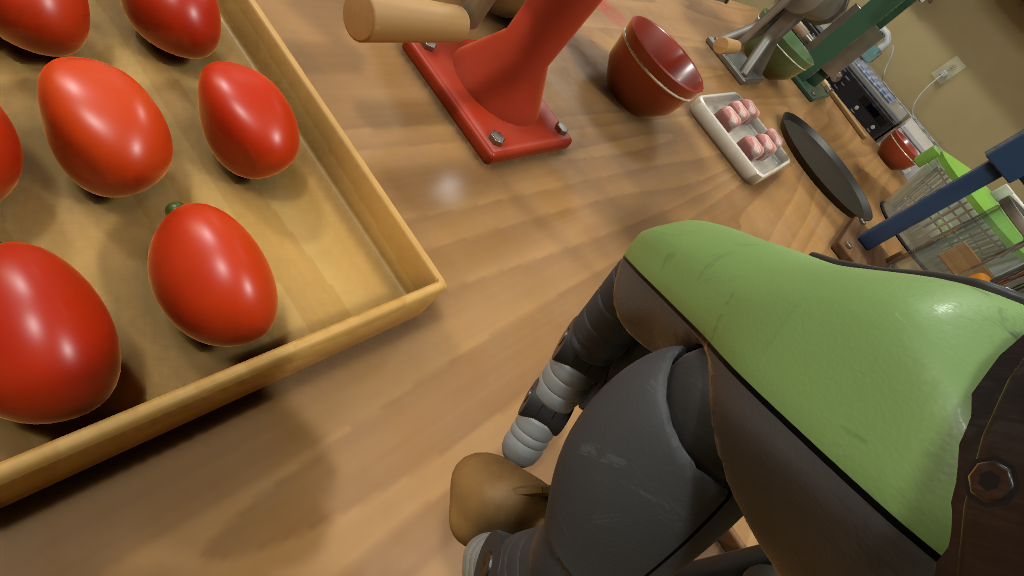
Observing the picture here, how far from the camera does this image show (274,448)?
217mm

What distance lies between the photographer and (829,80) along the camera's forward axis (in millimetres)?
2430

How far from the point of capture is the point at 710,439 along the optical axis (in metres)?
0.082

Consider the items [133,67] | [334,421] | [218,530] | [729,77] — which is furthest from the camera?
[729,77]

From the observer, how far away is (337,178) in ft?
0.961

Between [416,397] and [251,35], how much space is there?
0.209 meters

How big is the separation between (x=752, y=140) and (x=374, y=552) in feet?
2.181

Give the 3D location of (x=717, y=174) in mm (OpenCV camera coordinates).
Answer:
(240, -132, 666)

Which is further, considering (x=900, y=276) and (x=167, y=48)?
(x=167, y=48)

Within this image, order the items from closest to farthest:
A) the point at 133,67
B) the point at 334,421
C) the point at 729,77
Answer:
the point at 334,421, the point at 133,67, the point at 729,77

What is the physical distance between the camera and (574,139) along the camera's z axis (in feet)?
1.627

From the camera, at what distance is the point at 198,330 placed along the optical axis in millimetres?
197

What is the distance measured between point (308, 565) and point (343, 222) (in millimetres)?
157

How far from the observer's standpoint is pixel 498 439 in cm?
28.2

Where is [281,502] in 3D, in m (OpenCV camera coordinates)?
(-0.084, 0.079, 0.209)

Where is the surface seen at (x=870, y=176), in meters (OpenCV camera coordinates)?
(0.775, -0.241, 1.233)

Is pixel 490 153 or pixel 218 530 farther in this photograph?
pixel 490 153

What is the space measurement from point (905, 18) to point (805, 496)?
3461 mm

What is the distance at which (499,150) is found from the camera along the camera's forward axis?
394 mm

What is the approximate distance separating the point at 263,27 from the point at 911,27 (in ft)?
10.892

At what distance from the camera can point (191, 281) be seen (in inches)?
7.61

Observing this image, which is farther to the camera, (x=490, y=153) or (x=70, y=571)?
(x=490, y=153)

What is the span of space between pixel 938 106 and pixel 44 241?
3449 millimetres
